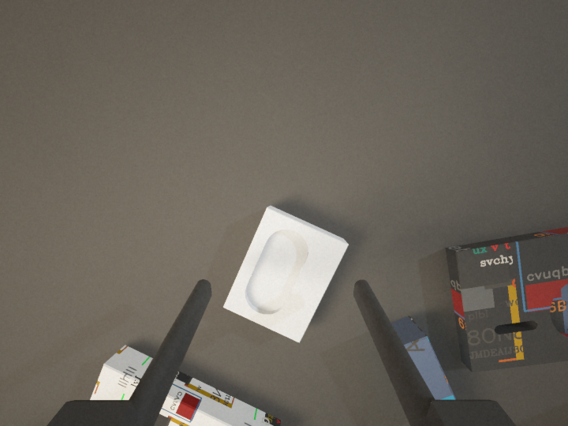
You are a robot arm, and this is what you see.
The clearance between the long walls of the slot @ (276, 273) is 0.028 m.
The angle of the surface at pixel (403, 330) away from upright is 0°.
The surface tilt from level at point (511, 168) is 0°.
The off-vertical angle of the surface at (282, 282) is 90°.
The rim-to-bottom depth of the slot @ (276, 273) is 0.004 m.
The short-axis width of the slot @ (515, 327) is 0.006 m.
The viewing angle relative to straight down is 7°.
